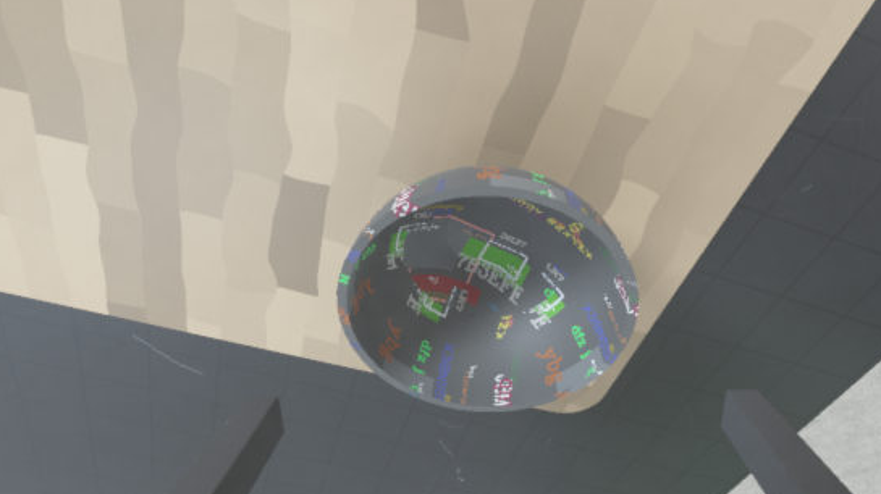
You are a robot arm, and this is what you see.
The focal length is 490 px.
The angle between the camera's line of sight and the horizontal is 54 degrees.
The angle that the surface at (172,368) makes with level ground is 0 degrees.
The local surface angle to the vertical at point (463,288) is 48 degrees.
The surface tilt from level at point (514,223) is 0 degrees.
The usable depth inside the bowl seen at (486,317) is 41 mm.
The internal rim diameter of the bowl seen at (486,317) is 77 mm.
